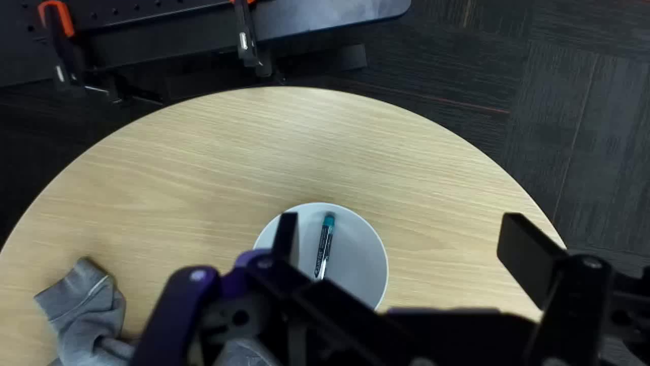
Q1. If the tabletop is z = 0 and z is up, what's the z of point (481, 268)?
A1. Its height is 0.0 inches.

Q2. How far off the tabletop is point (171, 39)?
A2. It's 1.2 inches up.

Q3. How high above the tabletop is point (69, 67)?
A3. Its height is 2.5 inches.

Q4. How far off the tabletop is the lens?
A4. It's 19.8 inches up.

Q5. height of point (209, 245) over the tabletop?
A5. It's 0.0 inches up.

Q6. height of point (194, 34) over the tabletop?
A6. Its height is 1.3 inches.

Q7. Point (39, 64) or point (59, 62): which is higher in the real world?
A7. Point (59, 62) is higher.

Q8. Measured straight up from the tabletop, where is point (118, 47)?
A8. Its height is 1.0 inches.

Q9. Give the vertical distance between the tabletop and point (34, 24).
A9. It's 1.7 inches up.

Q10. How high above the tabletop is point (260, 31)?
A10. It's 1.0 inches up.

